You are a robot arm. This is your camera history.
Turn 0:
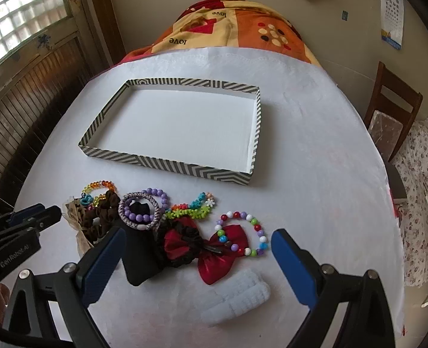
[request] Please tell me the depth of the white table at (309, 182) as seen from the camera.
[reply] 28.1 centimetres
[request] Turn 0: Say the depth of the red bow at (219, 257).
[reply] 20.8 centimetres
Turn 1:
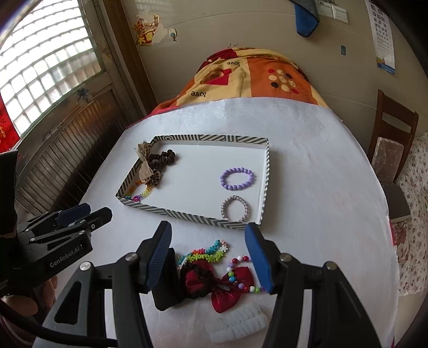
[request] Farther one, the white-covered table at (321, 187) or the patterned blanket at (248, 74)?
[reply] the patterned blanket
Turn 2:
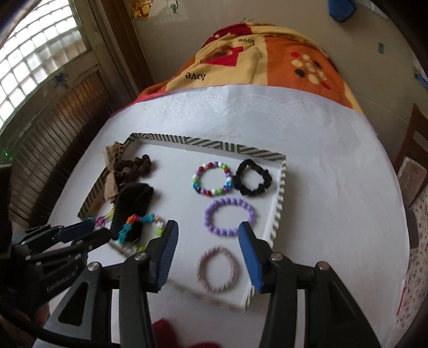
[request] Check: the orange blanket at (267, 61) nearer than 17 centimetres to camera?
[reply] nope
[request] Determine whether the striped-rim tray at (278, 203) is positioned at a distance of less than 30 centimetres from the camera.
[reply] yep
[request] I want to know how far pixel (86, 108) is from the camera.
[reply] 45.6 centimetres
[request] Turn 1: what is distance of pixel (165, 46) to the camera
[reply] 57.7 centimetres
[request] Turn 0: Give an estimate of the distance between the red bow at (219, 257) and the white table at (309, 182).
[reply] 19.2 centimetres
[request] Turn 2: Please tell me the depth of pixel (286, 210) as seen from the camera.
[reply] 22.3 centimetres
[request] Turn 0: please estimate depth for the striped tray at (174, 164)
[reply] 26.5 centimetres
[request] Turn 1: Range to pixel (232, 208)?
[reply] 31.2 centimetres
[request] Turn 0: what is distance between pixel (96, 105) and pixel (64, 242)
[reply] 37.2 centimetres
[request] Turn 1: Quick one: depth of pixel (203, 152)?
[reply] 42.9 centimetres
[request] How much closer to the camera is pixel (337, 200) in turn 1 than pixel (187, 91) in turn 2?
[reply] 8.8 centimetres
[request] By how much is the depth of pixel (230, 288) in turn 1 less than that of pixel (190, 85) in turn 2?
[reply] 16.1 centimetres
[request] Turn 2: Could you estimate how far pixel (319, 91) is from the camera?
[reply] 26.5 centimetres
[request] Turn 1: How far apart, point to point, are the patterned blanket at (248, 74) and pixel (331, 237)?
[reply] 58.7 centimetres
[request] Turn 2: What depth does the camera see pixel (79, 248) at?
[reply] 10.8 centimetres
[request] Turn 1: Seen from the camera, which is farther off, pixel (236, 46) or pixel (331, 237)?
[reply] pixel (236, 46)
